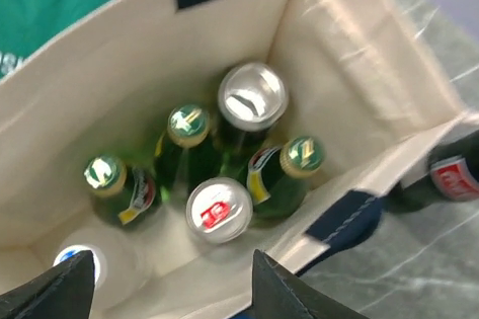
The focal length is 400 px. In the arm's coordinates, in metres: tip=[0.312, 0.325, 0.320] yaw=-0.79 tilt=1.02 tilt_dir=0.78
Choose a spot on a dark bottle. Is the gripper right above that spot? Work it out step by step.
Dark bottle: pixel (452, 178)
Spot straight below the gripper: (184, 265)
Error right in the picture ≈ 0.226 m
Error up in the picture ≈ 0.070 m
Picture right, in the arm's axes = (cos(yaw), sin(yaw)) = (cos(-0.79), sin(-0.79)) = (0.704, -0.710)
Picture up, in the arm's axes = (-sin(yaw), cos(yaw)) = (0.710, 0.704)
Move = error right * picture right + error up * picture up = 0.226 * (0.704, -0.710) + 0.070 * (0.710, 0.704) = (0.209, -0.111) m
New position = tip + move = (0.312, 0.325) + (0.209, -0.111) = (0.521, 0.214) m
Length of the move = sqrt(0.209^2 + (-0.111)^2) = 0.237 m
Lined up (within 0.02 m)? 0.237 >= 0.02, so no
